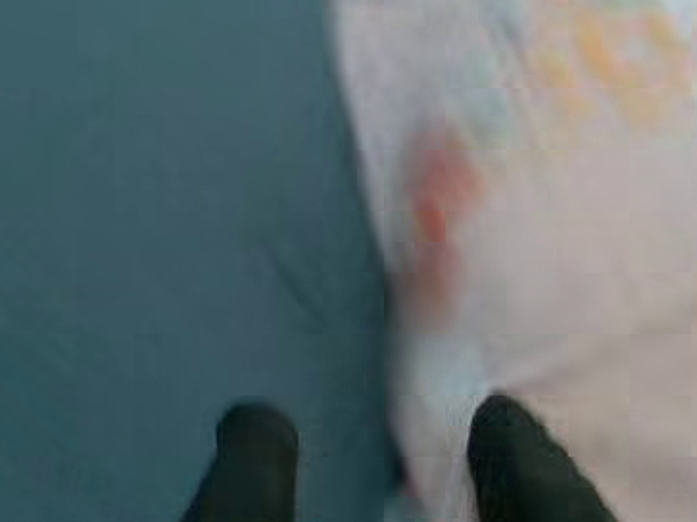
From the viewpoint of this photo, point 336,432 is 26 centimeters away.
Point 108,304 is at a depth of 21 centimeters.
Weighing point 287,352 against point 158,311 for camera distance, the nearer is point 158,311.
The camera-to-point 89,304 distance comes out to 20 centimeters.
